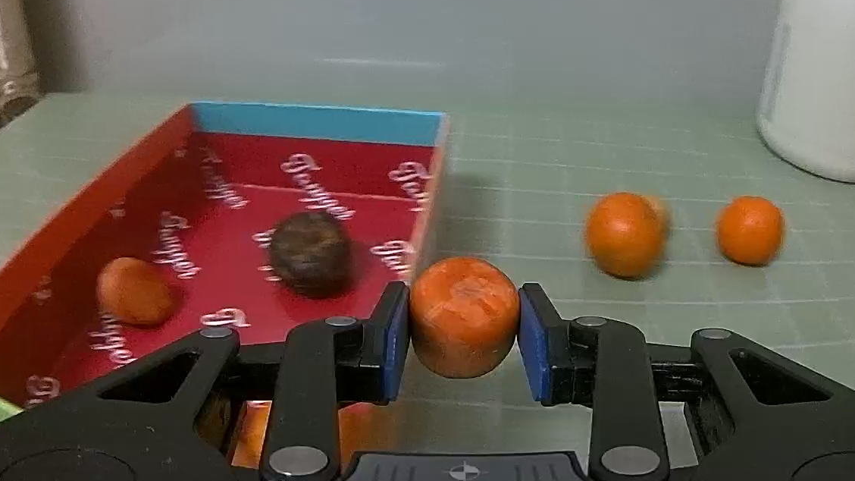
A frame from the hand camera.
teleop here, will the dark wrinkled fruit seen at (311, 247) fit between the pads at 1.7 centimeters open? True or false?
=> false
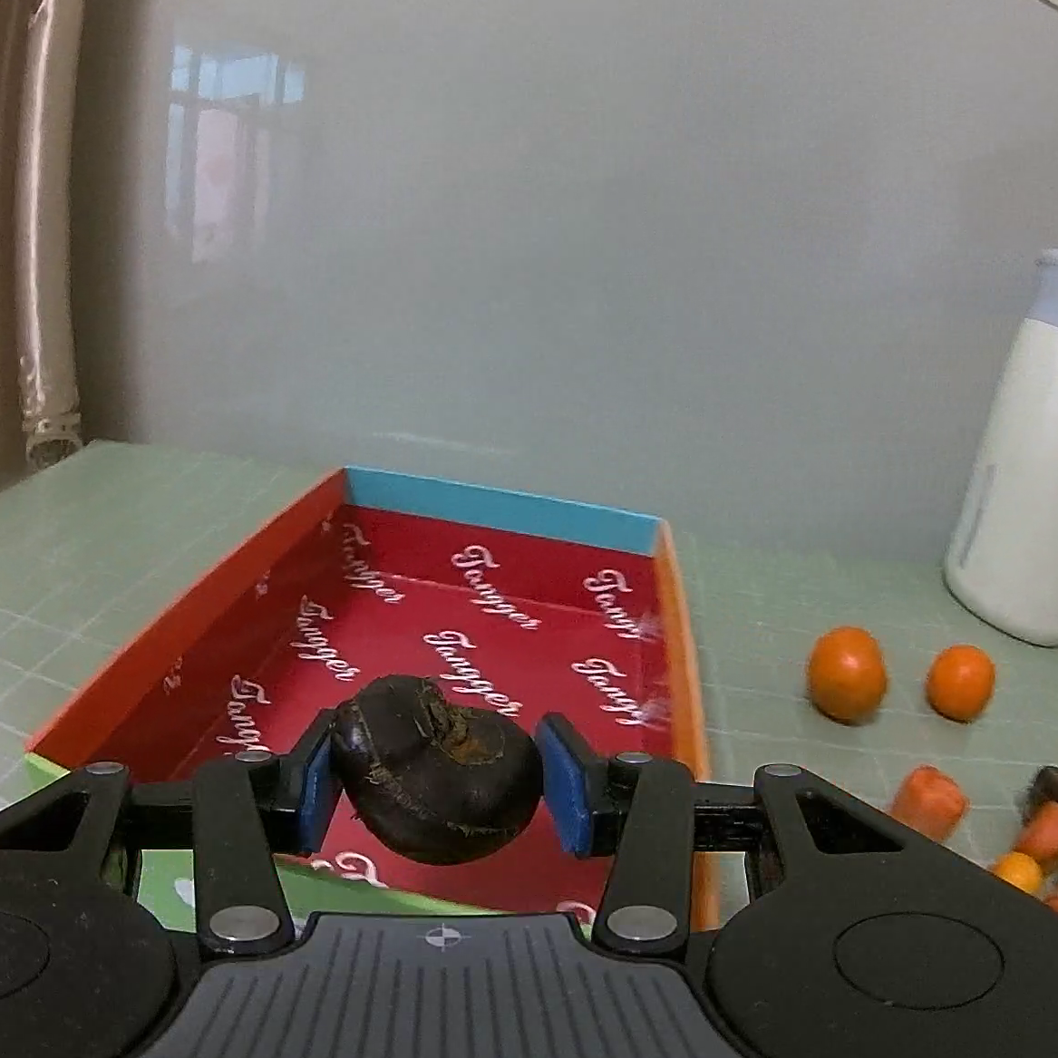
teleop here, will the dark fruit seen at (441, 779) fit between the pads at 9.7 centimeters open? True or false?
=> true
